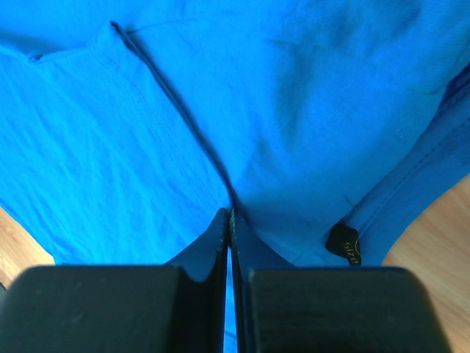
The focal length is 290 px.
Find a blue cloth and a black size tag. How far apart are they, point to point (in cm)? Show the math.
Blue cloth: at (250, 176), depth ≈ 13.3 cm
Black size tag: at (344, 244), depth ≈ 12.3 cm
Difference in the image plane ≈ 5.0 cm
Depth difference = 13.3 − 12.3 = 1.0 cm
Distance = √(difference in the image plane² + depth difference²) = √(5.0² + 1.0²) = 5.1 cm
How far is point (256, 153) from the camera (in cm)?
12.8
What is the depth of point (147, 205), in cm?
18.6
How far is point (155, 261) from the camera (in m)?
0.207
